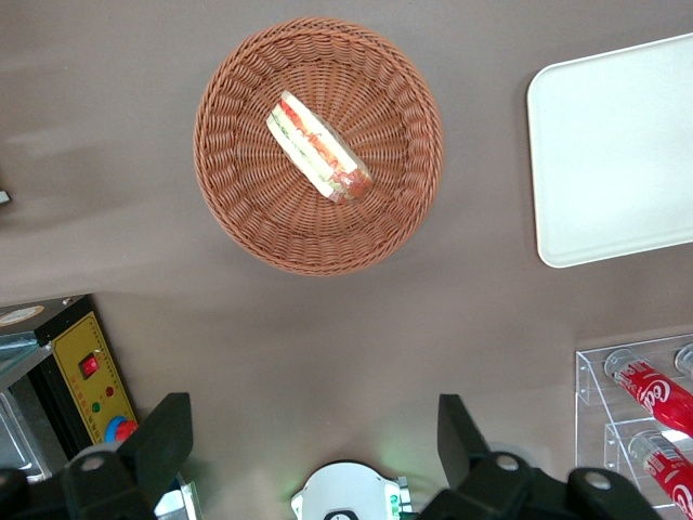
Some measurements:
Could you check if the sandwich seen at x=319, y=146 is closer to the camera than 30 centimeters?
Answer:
No
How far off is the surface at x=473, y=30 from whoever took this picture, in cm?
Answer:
Approx. 49.8 centimeters
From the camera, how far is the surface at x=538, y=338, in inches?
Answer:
Approx. 25.0 inches
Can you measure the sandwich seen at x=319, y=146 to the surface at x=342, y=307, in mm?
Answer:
Approx. 253 millimeters
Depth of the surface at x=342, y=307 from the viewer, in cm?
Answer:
Approx. 61.4 centimeters
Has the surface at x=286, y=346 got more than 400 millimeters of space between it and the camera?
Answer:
Yes
